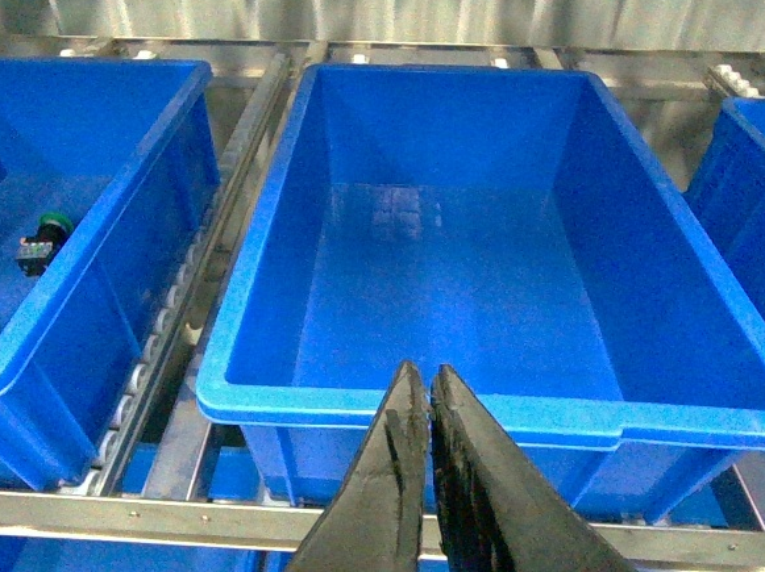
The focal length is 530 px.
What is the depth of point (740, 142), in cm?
54.4
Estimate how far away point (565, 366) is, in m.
0.518
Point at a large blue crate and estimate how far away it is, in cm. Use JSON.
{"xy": [485, 222], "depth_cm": 69.5}
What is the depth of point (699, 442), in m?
0.286
